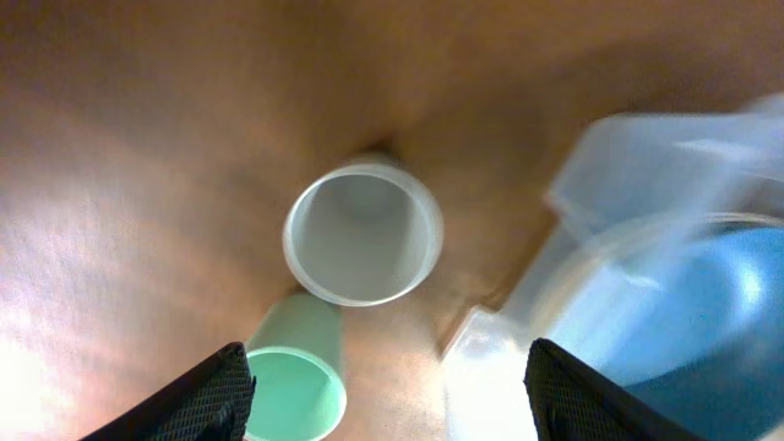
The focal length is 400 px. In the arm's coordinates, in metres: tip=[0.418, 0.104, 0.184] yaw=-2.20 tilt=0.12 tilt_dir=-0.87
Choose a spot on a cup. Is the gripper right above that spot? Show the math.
Cup: pixel (295, 344)
Spot straight below the gripper: (385, 177)
Offset right in the image ≈ -0.053 m
Offset up in the image ≈ -0.082 m
Image right, in the arm's axes = (cos(yaw), sin(yaw)) = (cos(-2.20), sin(-2.20)) = (-0.589, -0.808)
Image up, in the arm's axes = (-sin(yaw), cos(yaw)) = (0.808, -0.589)
Move = offset right · image right + offset up · image up = -0.053 · (-0.589, -0.808) + (-0.082) · (0.808, -0.589) = (-0.035, 0.091) m
Goal = tip + move = (0.418, 0.104) + (-0.035, 0.091) = (0.383, 0.195) m
Distance to move = √((-0.035)² + 0.091²) = 0.097 m
Lined up (within 0.02 m)? 0.097 ≥ 0.02, so no
